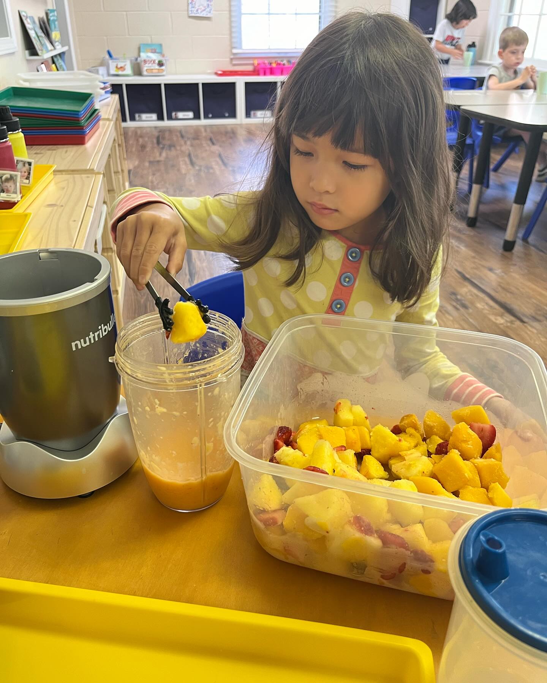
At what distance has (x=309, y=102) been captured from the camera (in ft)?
2.43

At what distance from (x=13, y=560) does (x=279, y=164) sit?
66 centimetres

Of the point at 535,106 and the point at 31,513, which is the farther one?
the point at 535,106

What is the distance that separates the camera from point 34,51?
2834 mm

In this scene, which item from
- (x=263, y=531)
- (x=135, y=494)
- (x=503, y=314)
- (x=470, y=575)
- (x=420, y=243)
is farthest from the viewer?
(x=503, y=314)

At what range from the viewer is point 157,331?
1.97 ft

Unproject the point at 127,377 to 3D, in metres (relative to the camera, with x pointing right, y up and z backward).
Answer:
(-0.14, -0.03, -0.52)

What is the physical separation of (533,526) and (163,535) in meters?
0.34

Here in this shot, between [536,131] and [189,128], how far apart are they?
423 cm

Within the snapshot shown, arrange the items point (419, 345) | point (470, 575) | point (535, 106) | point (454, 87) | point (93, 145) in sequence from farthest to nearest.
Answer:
1. point (454, 87)
2. point (535, 106)
3. point (93, 145)
4. point (419, 345)
5. point (470, 575)

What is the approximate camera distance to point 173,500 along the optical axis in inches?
21.8

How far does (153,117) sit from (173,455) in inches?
247

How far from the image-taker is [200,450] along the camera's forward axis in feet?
1.80

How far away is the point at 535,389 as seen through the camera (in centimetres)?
61

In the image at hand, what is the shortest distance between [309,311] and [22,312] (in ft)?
1.94

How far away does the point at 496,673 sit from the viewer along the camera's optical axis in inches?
12.0

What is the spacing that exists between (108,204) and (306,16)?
519 centimetres

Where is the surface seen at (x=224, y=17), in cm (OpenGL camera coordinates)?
(-53, 350, -599)

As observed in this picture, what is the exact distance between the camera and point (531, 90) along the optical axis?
399 cm

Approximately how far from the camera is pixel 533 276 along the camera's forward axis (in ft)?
9.45

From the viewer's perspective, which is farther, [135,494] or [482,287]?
[482,287]

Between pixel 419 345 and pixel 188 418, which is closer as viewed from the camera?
pixel 188 418

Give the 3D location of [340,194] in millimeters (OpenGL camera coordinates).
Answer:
(93, 203, -764)
